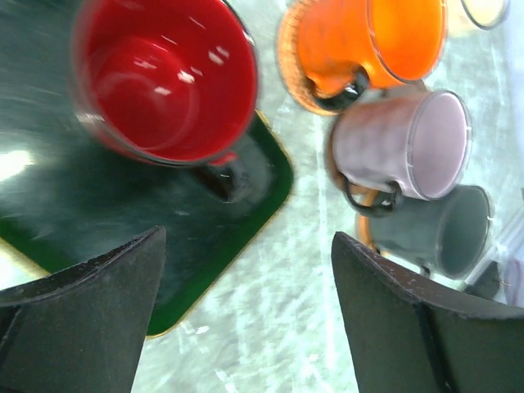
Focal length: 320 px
**Question:** left or right to line up w/ the mauve cup at pixel <403, 146>?
**Answer:** Right.

**Question:** Does the ray from the fingers go within 1 in of the red cup at pixel <164, 69>?
**Answer:** No.

**Question:** How far should the end effector advance along its axis to be level with the mauve cup at pixel <403, 146>?
**Answer:** 4.1 in.

**Question:** How far does the TCP still need to travel forward to reach the level of the red cup at pixel <164, 69>?
**Answer:** 4.3 in.

